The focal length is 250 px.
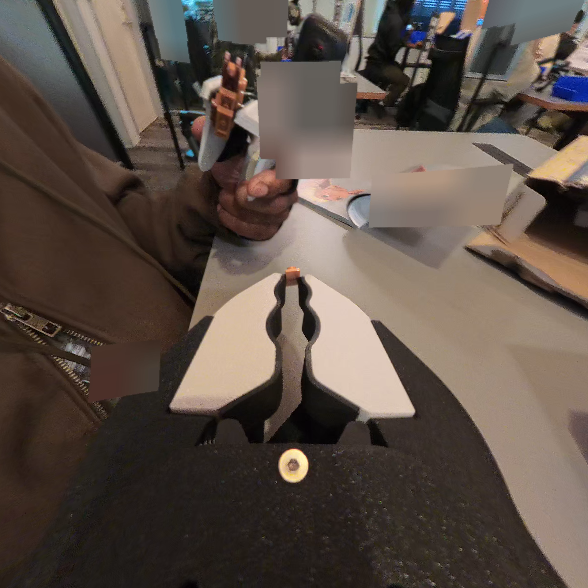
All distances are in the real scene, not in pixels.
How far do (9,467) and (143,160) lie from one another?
120.33 inches

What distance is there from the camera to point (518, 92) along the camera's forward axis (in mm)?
1739

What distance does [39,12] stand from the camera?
16.96 inches

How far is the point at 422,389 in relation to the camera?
0.231ft

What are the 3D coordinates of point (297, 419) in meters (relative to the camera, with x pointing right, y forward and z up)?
(0.002, 0.179, -0.091)

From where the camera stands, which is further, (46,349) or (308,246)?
(308,246)

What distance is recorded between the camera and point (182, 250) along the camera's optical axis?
321mm

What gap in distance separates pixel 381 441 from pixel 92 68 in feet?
11.366

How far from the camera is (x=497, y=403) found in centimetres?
19.2

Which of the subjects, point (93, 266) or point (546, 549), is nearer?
point (546, 549)

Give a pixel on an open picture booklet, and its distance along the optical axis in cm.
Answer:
(331, 194), 39.8 cm

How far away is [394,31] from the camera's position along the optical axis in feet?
9.149

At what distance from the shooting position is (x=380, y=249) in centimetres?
31.7

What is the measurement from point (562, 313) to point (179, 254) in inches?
17.24

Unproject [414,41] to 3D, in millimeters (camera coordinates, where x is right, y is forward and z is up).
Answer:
(1557, 3180, 3250)

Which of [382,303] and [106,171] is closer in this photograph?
[382,303]

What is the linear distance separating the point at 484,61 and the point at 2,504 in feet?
7.728

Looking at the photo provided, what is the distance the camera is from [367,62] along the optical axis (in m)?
3.122
